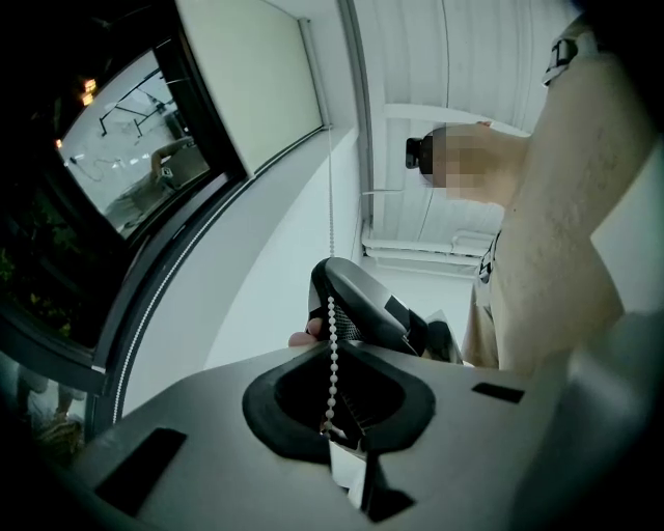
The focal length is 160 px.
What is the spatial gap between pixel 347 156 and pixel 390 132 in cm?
69.4

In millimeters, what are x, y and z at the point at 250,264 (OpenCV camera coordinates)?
(-136, 0, 243)

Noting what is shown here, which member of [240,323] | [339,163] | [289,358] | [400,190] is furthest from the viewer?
[400,190]

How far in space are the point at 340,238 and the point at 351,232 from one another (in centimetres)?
29.7

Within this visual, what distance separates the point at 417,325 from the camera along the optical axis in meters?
0.119

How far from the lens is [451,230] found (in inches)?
64.87

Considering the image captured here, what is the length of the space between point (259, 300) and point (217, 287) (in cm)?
7.6

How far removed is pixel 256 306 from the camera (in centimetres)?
25.1

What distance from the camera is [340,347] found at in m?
0.093

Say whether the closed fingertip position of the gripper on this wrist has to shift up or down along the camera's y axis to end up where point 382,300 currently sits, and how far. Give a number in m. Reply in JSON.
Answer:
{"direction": "up", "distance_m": 0.027}

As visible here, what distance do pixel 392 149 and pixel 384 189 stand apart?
36.8cm

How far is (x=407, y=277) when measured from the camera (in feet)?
6.073

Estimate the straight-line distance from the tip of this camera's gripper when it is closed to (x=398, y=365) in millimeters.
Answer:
51

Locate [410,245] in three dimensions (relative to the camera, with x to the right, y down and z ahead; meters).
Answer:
(0.810, -0.207, 1.544)

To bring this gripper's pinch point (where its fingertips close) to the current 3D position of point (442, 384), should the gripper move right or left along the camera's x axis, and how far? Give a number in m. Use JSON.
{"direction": "right", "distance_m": 0.036}

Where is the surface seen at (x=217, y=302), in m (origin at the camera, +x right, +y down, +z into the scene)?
(-0.181, 0.059, 0.211)

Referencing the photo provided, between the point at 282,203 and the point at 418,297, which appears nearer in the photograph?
the point at 282,203

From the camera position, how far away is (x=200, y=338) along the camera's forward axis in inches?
7.06

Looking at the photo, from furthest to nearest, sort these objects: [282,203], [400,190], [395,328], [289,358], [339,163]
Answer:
1. [400,190]
2. [339,163]
3. [282,203]
4. [395,328]
5. [289,358]

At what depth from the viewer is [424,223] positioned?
67.07 inches

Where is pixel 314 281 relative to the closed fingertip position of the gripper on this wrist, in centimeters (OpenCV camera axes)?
(-2.2, -4.1, 1.0)

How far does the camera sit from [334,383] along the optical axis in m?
0.093

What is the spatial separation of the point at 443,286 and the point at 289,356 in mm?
2139

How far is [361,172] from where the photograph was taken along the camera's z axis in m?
1.415

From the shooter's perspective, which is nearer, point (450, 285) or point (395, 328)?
point (395, 328)

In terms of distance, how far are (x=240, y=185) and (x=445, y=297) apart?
2.120 metres

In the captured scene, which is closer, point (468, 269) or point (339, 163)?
point (339, 163)
